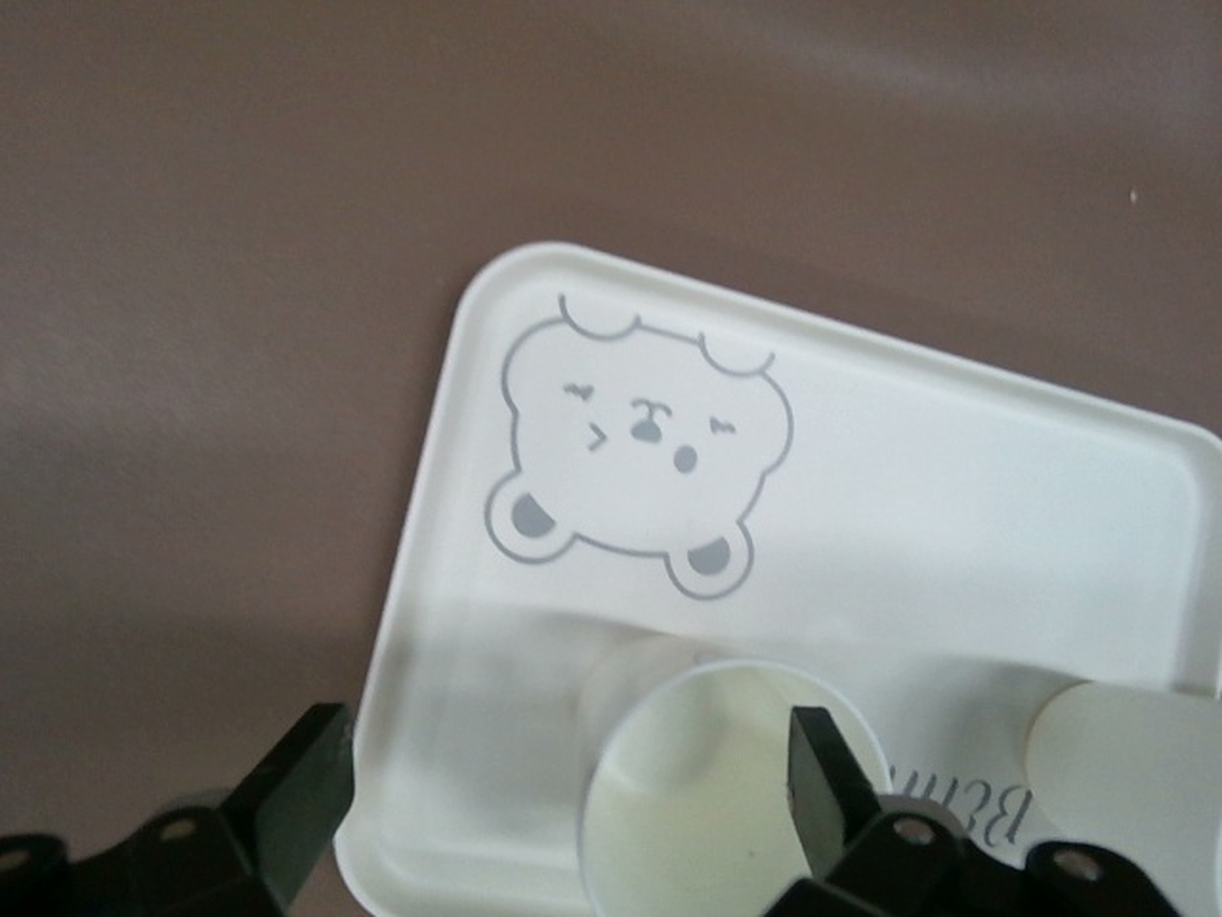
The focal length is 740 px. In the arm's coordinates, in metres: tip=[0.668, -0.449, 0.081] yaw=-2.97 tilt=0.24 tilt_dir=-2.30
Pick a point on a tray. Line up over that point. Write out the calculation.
Tray: pixel (663, 453)
Going straight down, the gripper lands at: (541, 671)
Gap right in the image ≈ 0.043 m
Gap up in the image ≈ 0.072 m
Image right, in the arm's axes = (cos(yaw), sin(yaw)) = (cos(-2.97), sin(-2.97)) = (-0.985, -0.171)
Image up, in the arm's axes = (-sin(yaw), cos(yaw)) = (0.171, -0.985)
Move = gap right · image right + gap up · image up = 0.043 · (-0.985, -0.171) + 0.072 · (0.171, -0.985) = (-0.030, -0.078) m
Target = tip + move = (0.668, -0.449) + (-0.030, -0.078) = (0.638, -0.527) m
Length of the move = √((-0.030)² + (-0.078)²) = 0.084 m
Lined up before moving (within 0.02 m)? 0.084 ≥ 0.02, so no
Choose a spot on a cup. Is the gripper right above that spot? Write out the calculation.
Cup: pixel (684, 831)
Going straight down, the gripper lands at: (541, 671)
Gap right in the image ≈ 0.045 m
Gap up in the image ≈ -0.052 m
Image right, in the arm's axes = (cos(yaw), sin(yaw)) = (cos(-2.97), sin(-2.97)) = (-0.985, -0.171)
Image up, in the arm's axes = (-sin(yaw), cos(yaw)) = (0.171, -0.985)
Move = gap right · image right + gap up · image up = 0.045 · (-0.985, -0.171) + (-0.052) · (0.171, -0.985) = (-0.053, 0.044) m
Target = tip + move = (0.668, -0.449) + (-0.053, 0.044) = (0.615, -0.405) m
Length of the move = √((-0.053)² + 0.044²) = 0.069 m
Lined up (within 0.02 m)? 0.069 ≥ 0.02, so no
